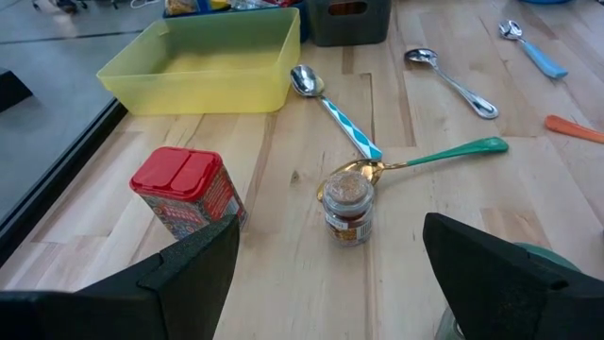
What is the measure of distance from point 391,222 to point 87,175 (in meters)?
0.358

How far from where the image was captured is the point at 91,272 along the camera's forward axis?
27.7cm

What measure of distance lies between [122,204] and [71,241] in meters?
0.056

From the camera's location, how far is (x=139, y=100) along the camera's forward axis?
16.34 inches

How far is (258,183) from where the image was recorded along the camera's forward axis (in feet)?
1.059

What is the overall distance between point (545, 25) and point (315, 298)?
0.535 meters

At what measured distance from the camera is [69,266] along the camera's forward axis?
28.4 cm

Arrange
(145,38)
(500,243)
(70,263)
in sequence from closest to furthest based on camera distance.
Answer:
(500,243) → (70,263) → (145,38)

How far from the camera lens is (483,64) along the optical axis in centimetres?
41.3

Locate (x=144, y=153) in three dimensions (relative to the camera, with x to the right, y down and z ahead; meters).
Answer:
(-0.201, -0.024, 0.382)

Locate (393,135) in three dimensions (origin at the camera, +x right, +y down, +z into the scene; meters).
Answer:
(0.099, -0.042, 0.344)

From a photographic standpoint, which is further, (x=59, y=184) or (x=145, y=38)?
(x=145, y=38)

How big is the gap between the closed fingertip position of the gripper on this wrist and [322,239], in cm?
16.3

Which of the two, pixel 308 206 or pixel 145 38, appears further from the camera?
pixel 145 38

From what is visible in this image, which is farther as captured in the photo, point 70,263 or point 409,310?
point 70,263

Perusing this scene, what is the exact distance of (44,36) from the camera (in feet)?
11.001

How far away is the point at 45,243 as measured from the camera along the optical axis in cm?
30.7

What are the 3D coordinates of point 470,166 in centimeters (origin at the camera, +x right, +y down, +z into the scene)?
(16.3, -0.6, 29.9)

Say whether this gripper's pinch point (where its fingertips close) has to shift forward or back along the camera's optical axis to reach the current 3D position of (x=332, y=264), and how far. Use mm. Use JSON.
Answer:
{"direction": "forward", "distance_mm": 141}

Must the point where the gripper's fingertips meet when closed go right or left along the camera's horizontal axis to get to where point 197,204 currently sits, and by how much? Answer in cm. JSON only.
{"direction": "left", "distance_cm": 8.8}

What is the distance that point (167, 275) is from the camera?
0.064m

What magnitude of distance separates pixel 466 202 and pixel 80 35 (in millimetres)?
4176

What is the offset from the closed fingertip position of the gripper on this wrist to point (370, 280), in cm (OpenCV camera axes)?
(4.1, 6.5, 12.9)

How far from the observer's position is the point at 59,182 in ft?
1.169

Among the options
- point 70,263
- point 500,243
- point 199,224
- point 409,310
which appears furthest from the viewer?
point 70,263

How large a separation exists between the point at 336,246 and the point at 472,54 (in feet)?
1.180

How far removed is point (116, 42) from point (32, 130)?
4.269 feet
